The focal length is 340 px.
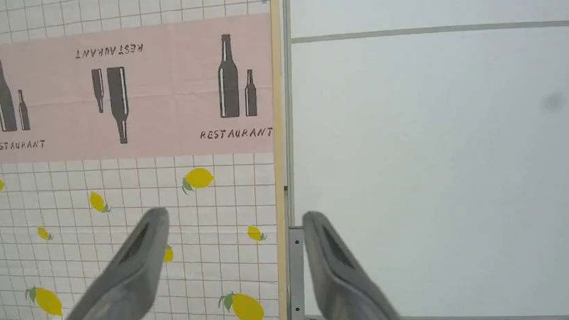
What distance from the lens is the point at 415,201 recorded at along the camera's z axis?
85.1 cm

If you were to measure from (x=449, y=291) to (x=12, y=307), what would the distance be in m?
1.148

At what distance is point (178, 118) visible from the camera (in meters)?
0.723

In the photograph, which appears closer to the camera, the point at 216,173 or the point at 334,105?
the point at 216,173

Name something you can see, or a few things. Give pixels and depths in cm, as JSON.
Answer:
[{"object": "plain white wall", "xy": [472, 148], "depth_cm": 84.3}, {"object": "lemon-patterned wall panel", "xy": [58, 182], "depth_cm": 74.0}]

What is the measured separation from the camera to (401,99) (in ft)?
2.711

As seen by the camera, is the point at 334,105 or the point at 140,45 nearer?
the point at 140,45

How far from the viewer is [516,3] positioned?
0.814m

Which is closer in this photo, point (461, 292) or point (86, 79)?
point (86, 79)

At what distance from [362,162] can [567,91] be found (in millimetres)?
450

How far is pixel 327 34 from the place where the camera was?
80.7 centimetres

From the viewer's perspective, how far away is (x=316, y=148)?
82.5 centimetres

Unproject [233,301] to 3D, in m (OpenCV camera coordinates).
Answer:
(-0.118, 0.334, 0.773)

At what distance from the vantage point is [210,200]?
29.28 inches

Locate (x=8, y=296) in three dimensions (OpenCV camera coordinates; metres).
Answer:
(-0.748, 0.372, 0.780)

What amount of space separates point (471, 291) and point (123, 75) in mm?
966

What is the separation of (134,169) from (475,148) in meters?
0.770

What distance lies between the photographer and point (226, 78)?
0.714 metres
